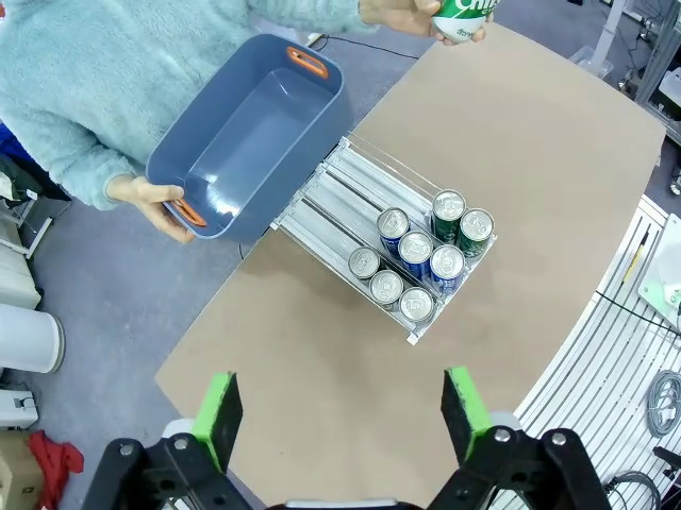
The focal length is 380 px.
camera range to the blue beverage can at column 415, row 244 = 56.1 centimeters.
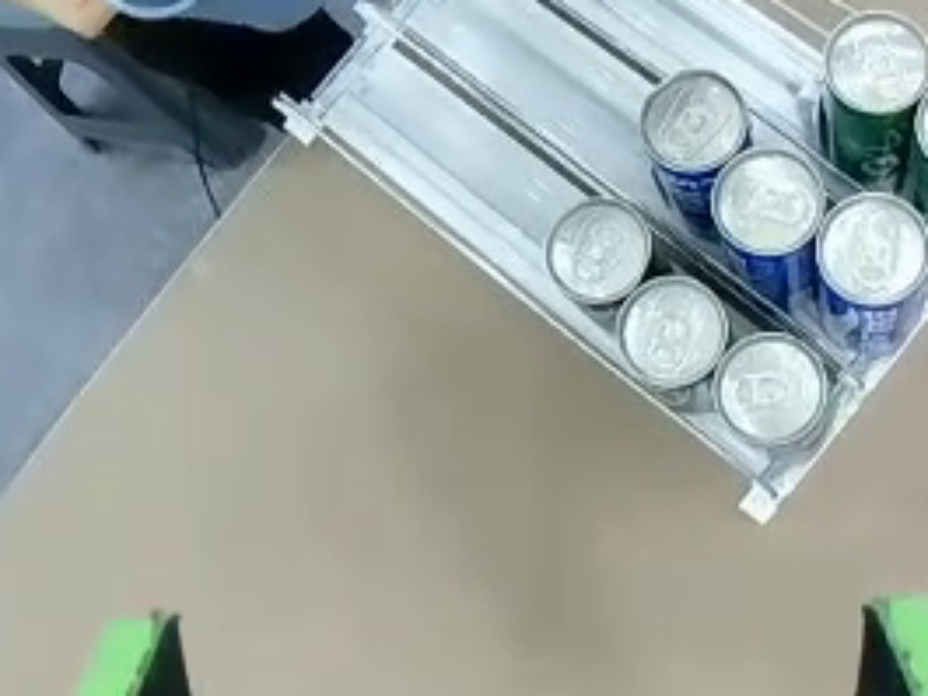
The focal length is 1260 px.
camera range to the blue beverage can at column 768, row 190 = 56.1 centimeters.
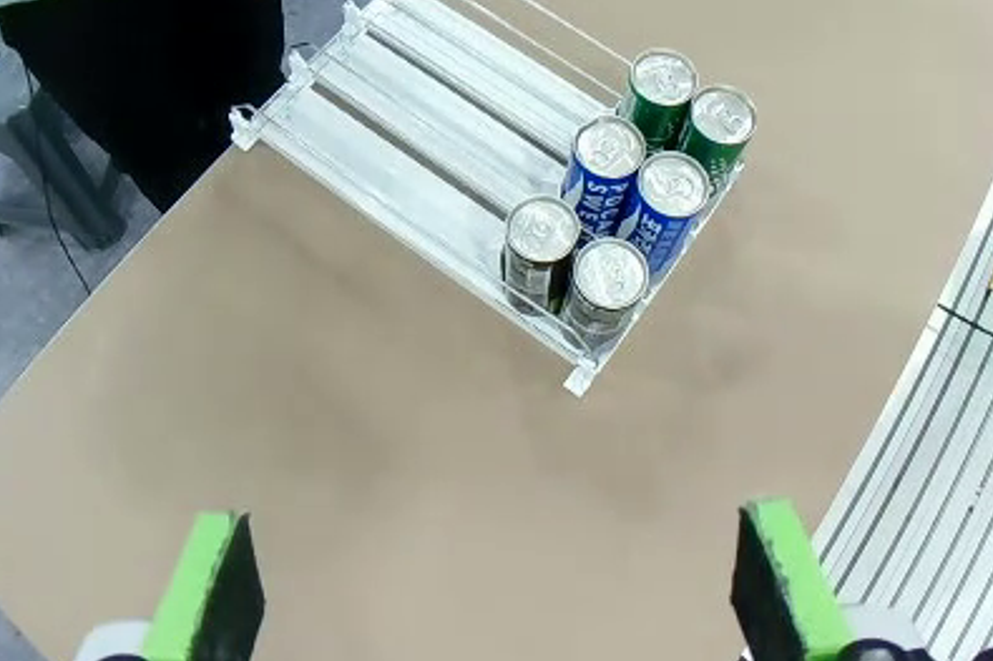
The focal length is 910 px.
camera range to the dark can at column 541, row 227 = 62.5 centimeters.
